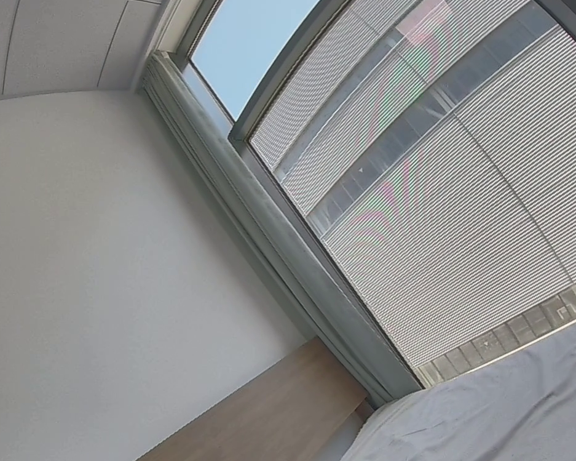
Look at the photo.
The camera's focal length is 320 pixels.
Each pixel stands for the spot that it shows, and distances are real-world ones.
The segment joining the spot at pixel (562, 160) and the spot at pixel (261, 178) has a length of 4.6 feet.
The segment joining the spot at pixel (356, 441) and the spot at pixel (423, 223) has a length of 3.1 feet.
The segment joining the spot at pixel (332, 85) and the spot at pixel (502, 50) has a length of 2.4 feet.
Between the spot at pixel (562, 160) and the spot at pixel (228, 311), the one lying at greater depth is the spot at pixel (228, 311).
Given the spot at pixel (356, 441) and the spot at pixel (332, 85), the farther one from the lens is the spot at pixel (332, 85).
In camera coordinates, the spot at pixel (261, 178) has a depth of 5.8 feet.
From the lens, the spot at pixel (423, 223) is about 4.0 feet away.
